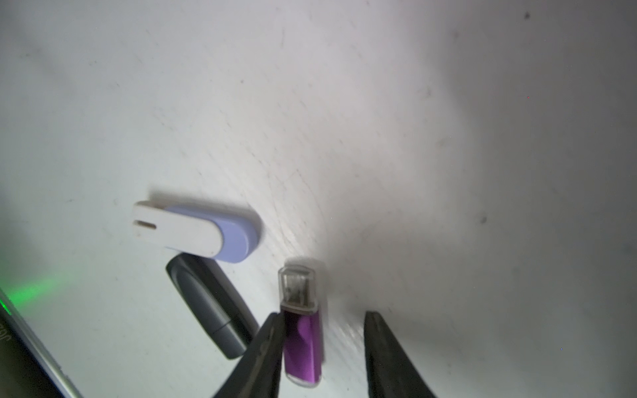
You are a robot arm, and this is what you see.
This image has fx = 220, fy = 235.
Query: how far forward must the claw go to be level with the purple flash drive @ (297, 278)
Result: Approximately 5 millimetres.
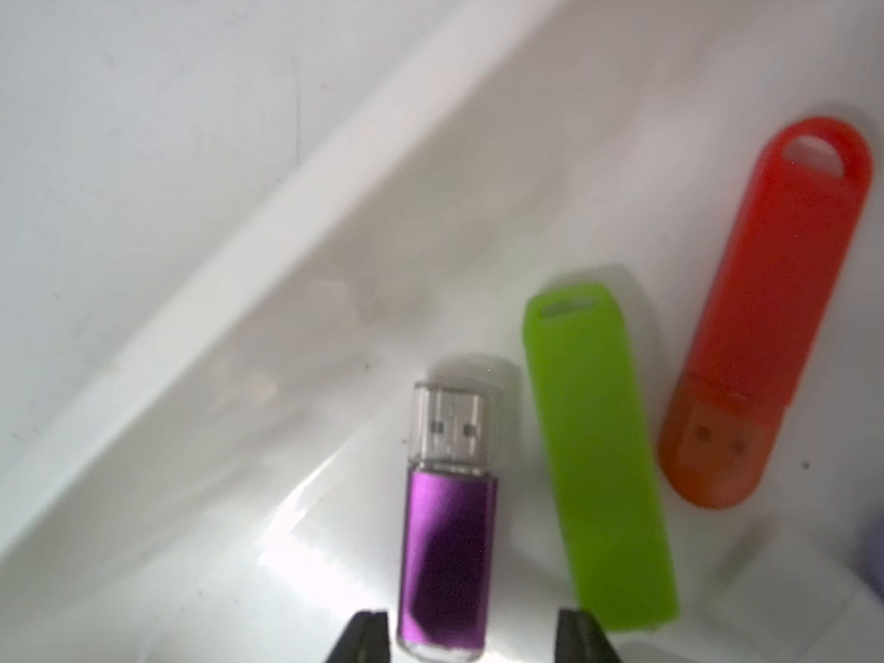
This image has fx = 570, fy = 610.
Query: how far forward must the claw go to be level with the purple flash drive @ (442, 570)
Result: Approximately 13 millimetres.
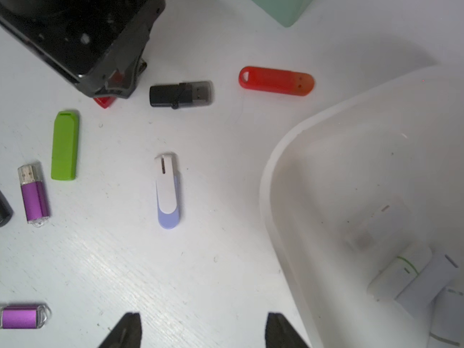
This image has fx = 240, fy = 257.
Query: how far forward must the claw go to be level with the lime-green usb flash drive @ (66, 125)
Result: Approximately 150 millimetres.
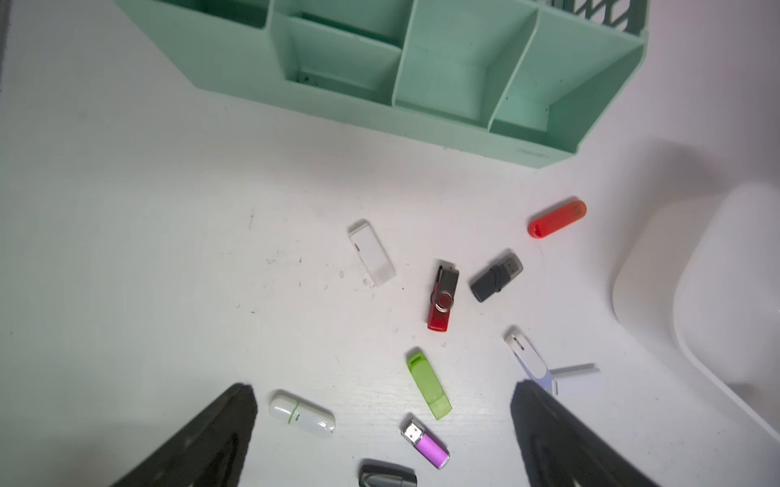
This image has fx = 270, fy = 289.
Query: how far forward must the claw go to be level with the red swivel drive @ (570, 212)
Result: Approximately 189 millimetres.
